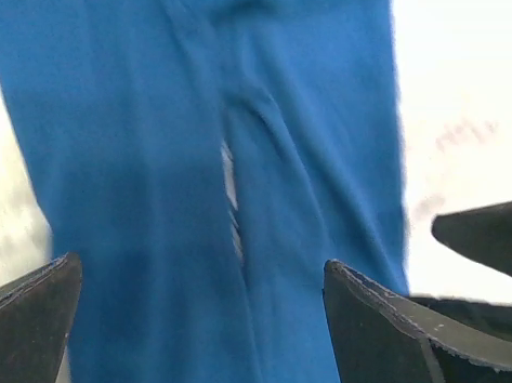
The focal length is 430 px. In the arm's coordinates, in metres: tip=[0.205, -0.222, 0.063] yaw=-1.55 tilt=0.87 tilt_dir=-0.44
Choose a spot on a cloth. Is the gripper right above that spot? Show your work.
Cloth: at (138, 63)
Spot straight below the gripper: (165, 250)
Offset right in the image: about -0.010 m
Offset up in the image: about 0.076 m
Image right, in the arm's axes = (cos(yaw), sin(yaw)) = (cos(-1.55), sin(-1.55)) = (0.021, -1.000)
Image up, in the arm's axes = (-sin(yaw), cos(yaw)) = (1.000, 0.021)
Move = offset right * image right + offset up * image up = -0.010 * (0.021, -1.000) + 0.076 * (1.000, 0.021) = (0.076, 0.012) m
Goal = tip + move = (0.205, -0.222) + (0.076, 0.012) = (0.281, -0.210) m
Distance to move = sqrt(0.076^2 + 0.012^2) = 0.077 m
Lined up (within 0.02 m)? 0.077 >= 0.02, so no
